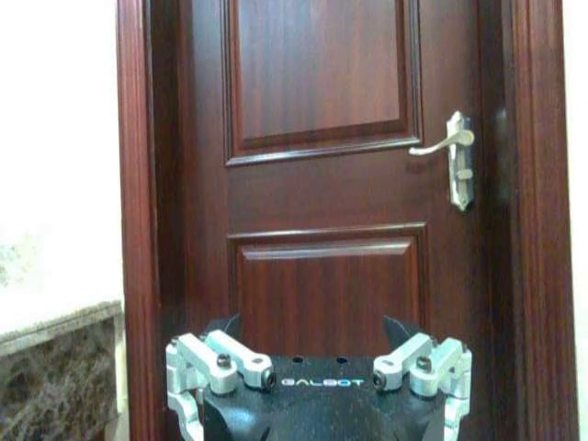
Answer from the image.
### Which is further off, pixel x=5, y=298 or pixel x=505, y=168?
pixel x=5, y=298

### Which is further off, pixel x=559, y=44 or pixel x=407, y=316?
pixel x=407, y=316

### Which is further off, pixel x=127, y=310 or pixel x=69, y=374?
pixel x=127, y=310

